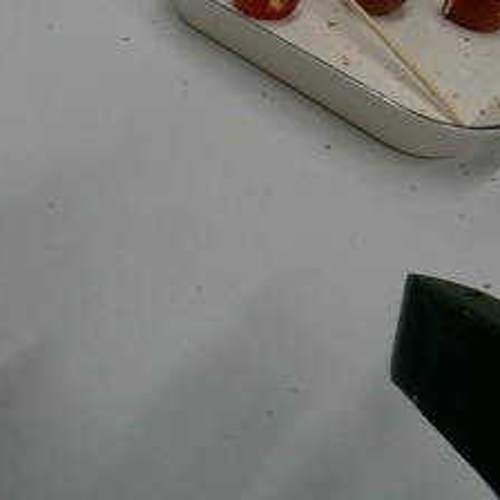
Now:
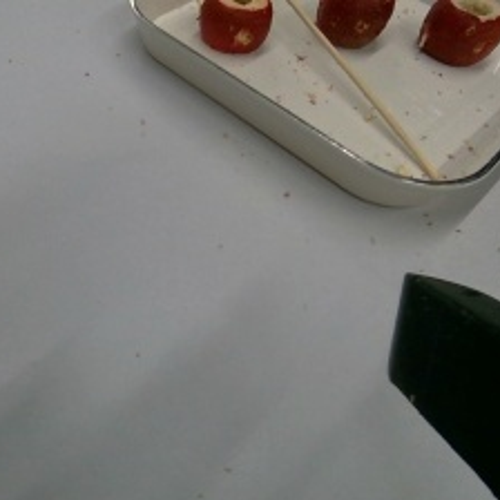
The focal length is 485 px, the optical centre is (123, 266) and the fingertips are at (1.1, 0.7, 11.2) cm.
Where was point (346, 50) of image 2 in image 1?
[375, 16]
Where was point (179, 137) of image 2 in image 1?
[219, 95]
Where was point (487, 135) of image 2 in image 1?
out of view
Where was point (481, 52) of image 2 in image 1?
out of view
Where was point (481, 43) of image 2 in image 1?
out of view
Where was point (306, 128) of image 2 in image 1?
[348, 79]
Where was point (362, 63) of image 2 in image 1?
[391, 28]
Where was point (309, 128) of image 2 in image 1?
[348, 79]
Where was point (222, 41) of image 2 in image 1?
[254, 8]
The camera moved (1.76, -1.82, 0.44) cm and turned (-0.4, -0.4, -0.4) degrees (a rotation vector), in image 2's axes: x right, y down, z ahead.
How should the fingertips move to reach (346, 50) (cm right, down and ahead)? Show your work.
Same point in image 1: (375, 16)
Lens distortion: small
Corrected for the turn = (375, 16) rotated by (0.4, 0.4, 0.4) degrees = (382, 13)
Parallax in y = 13 - 50 = -37 px
Pixels from centre = 13 - 266 = -253 px
Depth = (focal length * move down - pixels from centre * move ahead) / parallax = (485 * (-1.82) - (-253) * 0.44) / (-37) = (-882.7 - (-111.32)) / (-37) = -771.38 / (-37) = 20.8 cm
Right of the camera = (x - centre x) * depth / focal length = (346 - 123) * 20.8 / 485 = 9.6 cm
Down from the camera = (y - centre y) * depth / focal length = (50 - 266) * 20.8 / 485 = -9.3 cm
From the fingertips = (right, down, depth) - fingertips = (9.6, -9.3, 20.8) - (1.1, 0.7, 11.2) = (8.5, -10.0, 9.6) cm
If I closed now, would that point be between the fingertips? no
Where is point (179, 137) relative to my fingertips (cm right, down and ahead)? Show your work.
Same point in image 1: (219, 95)
Lens distortion: small
Corrected for the turn = (219, 95) rotated by (0.4, 0.4, 0.4) degrees = (224, 92)
Parallax in x = 224 - 179 = 45 px
Pixels from centre = 224 - 123 = 101 px
Depth = (focal length * move right - pixels from centre * move ahead) / parallax = (485 * 1.76 - 101 * 0.44) / 45 = (853.6 - 44.44) / 45 = 809.16 / 45 = 18.0 cm
Right of the camera = (x - centre x) * depth / focal length = (179 - 123) * 18.0 / 485 = 2.1 cm
Down from the camera = (y - centre y) * depth / focal length = (137 - 266) * 18.0 / 485 = -4.8 cm
From the fingertips = (right, down, depth) - fingertips = (2.1, -4.8, 18.0) - (1.1, 0.7, 11.2) = (1.0, -5.5, 6.8) cm
If I closed now, would that point be between the fingertips? no
